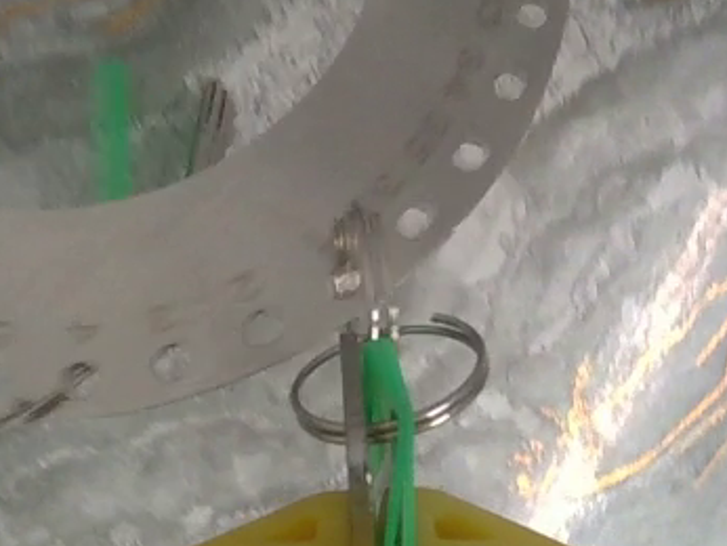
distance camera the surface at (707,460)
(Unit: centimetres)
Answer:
about 18.6 centimetres
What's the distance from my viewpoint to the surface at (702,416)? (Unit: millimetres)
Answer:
about 184 millimetres
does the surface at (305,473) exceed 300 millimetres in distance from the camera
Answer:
no
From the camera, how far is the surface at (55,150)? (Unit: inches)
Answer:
about 6.1 inches
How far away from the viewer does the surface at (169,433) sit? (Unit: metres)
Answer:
about 0.168 metres
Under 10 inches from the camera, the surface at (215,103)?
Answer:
yes
